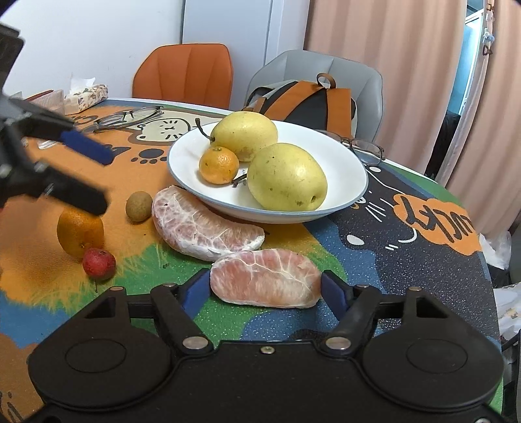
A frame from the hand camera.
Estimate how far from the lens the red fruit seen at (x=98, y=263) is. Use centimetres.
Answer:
Its depth is about 13.6 cm.
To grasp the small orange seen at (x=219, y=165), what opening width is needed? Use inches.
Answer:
Close to 1.6 in.
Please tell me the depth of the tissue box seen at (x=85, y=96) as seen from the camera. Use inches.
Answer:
It's roughly 18.3 in from the lens.
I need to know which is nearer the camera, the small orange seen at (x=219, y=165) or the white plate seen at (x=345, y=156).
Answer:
The small orange, it seems.
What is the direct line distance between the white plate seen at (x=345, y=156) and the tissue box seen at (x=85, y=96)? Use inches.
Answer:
26.3 in or so.
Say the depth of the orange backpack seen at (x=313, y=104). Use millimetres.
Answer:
Maybe 641 mm.
